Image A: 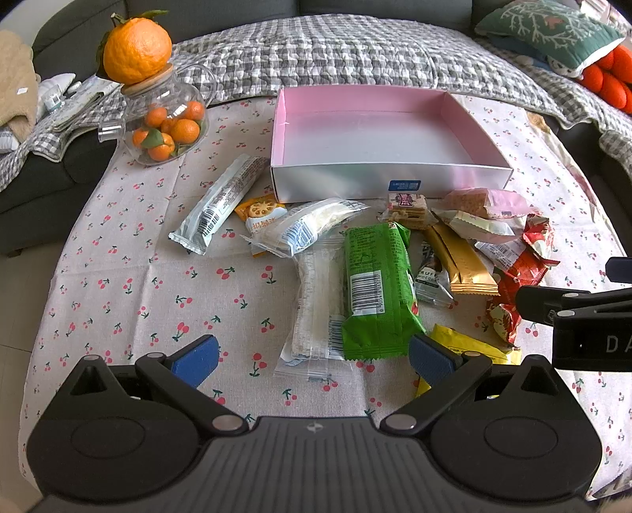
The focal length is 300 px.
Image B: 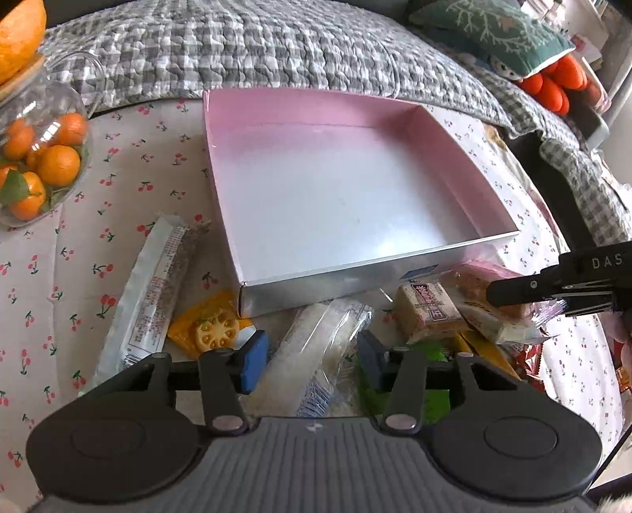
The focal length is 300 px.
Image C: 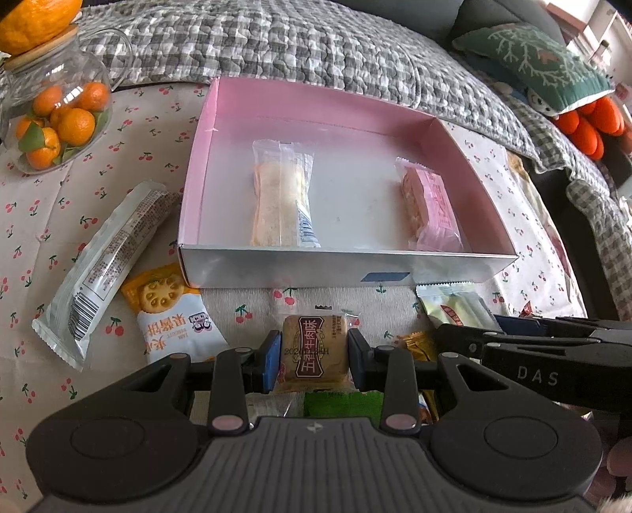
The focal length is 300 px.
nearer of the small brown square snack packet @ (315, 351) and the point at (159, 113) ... small brown square snack packet @ (315, 351)
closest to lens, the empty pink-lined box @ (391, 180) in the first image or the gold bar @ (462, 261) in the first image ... gold bar
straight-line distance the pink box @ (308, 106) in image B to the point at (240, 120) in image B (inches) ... 2.7
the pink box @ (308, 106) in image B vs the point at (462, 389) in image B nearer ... point at (462, 389) in image B
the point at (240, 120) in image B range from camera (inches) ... 9.9
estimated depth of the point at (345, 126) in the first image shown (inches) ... 14.3
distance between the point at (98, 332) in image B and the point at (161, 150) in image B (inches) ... 6.8
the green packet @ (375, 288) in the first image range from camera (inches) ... 7.3
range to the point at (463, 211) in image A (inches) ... 8.3
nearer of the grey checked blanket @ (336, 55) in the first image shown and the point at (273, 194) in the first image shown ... point at (273, 194) in the first image shown
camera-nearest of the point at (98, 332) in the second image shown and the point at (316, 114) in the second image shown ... point at (98, 332) in the second image shown
